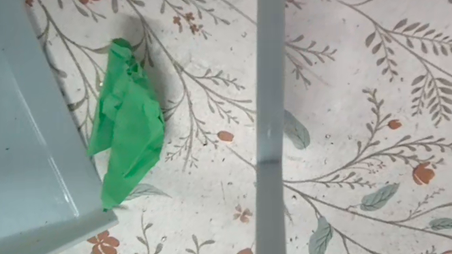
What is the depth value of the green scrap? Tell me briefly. About 218 mm.
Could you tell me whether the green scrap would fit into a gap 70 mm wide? yep
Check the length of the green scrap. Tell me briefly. It's about 71 mm long.
